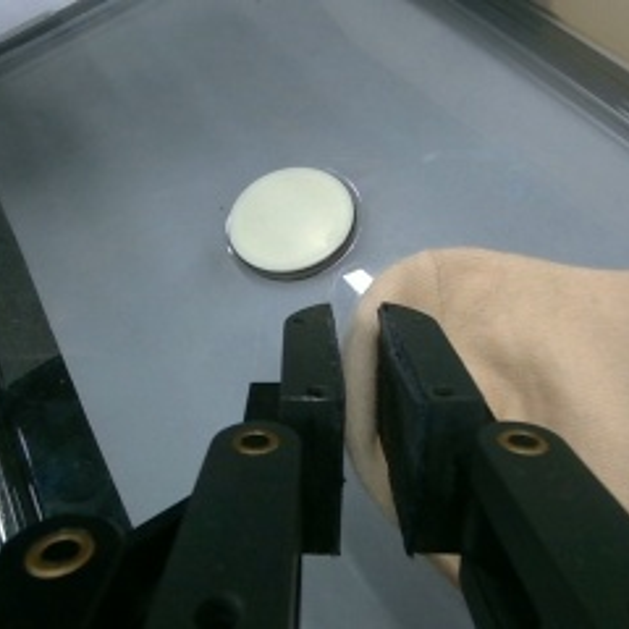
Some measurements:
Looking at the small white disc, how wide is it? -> ~1.4 inches
